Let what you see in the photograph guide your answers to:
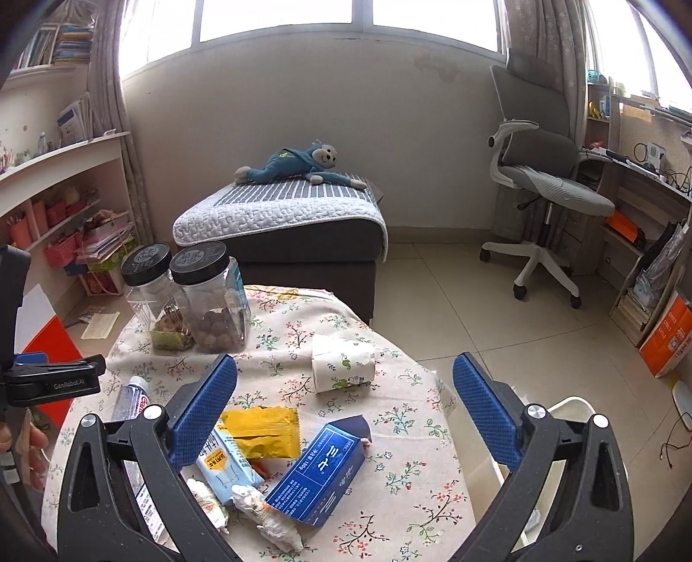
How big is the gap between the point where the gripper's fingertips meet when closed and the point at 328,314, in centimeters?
35.0

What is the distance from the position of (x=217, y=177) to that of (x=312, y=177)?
60.0 centimetres

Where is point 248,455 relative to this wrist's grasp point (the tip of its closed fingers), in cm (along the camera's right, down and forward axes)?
(-10.8, 15.3, 10.4)

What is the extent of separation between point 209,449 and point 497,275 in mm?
1227

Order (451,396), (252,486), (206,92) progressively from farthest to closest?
(206,92) > (451,396) > (252,486)

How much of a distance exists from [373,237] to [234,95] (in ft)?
3.093

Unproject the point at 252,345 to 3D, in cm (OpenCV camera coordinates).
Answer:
(-15.2, 10.1, 40.8)

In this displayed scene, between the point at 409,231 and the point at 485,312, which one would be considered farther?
the point at 409,231

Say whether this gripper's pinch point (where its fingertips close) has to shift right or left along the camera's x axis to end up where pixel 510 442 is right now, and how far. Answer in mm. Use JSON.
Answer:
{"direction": "right", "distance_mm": 50}

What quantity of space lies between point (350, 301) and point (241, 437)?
0.534 metres

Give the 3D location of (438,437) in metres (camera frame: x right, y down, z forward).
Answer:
(0.113, 0.191, 0.275)

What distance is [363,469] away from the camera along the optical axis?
0.247 meters

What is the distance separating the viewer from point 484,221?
131.6 centimetres

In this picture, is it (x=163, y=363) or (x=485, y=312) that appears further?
(x=485, y=312)

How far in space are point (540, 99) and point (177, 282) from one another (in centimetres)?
154.5

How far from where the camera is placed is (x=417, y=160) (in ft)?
3.699

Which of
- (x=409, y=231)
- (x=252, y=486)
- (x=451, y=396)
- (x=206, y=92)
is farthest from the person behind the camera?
(x=409, y=231)

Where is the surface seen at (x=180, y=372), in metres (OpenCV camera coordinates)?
(-0.260, 0.140, 0.345)

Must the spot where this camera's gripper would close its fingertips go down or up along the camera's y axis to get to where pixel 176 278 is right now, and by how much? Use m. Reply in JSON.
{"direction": "up", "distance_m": 0.042}

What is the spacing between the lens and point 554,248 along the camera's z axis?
3.877 ft

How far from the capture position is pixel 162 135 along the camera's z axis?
3.017 ft

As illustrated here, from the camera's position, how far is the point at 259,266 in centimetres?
66.5

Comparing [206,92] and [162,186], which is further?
[162,186]

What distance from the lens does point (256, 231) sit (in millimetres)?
599

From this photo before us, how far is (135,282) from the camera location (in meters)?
0.297

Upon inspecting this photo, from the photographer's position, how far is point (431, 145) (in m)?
1.090

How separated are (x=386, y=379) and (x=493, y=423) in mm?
300
